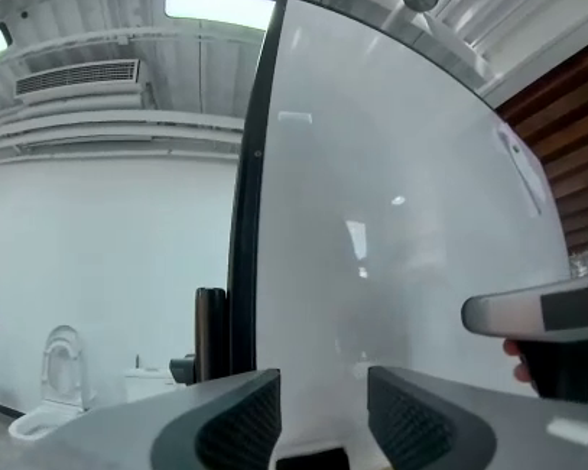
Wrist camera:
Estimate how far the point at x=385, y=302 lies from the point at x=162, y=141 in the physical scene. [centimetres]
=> 242.5 cm
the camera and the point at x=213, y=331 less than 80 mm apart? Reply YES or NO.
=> NO
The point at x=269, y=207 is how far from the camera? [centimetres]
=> 17.5 cm
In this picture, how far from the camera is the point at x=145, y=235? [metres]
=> 1.726 m
